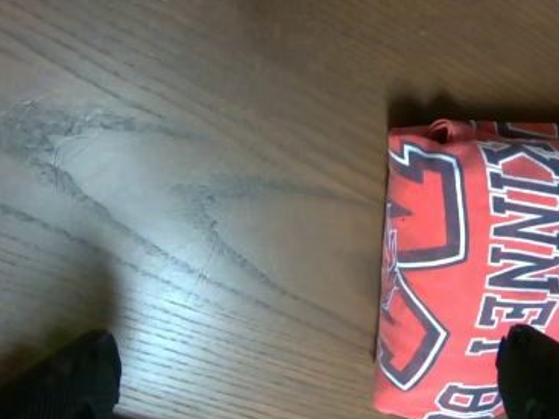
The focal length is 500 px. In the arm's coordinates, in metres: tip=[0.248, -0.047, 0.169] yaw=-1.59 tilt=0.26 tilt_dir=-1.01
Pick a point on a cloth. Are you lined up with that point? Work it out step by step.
Cloth: at (555, 217)
Spot straight below the gripper: (236, 137)
Error right in the picture ≈ 0.151 m
Error up in the picture ≈ -0.030 m
Picture right, in the arm's axes = (cos(yaw), sin(yaw)) = (cos(-1.59), sin(-1.59)) = (-0.019, -1.000)
Picture up, in the arm's axes = (-sin(yaw), cos(yaw)) = (1.000, -0.019)
Move = error right * picture right + error up * picture up = 0.151 * (-0.019, -1.000) + (-0.030) * (1.000, -0.019) = (-0.033, -0.150) m
Goal = tip + move = (0.248, -0.047) + (-0.033, -0.150) = (0.215, -0.197) m
Distance to move = sqrt((-0.033)^2 + (-0.150)^2) = 0.154 m
Lined up (within 0.02 m)? 0.154 >= 0.02, so no
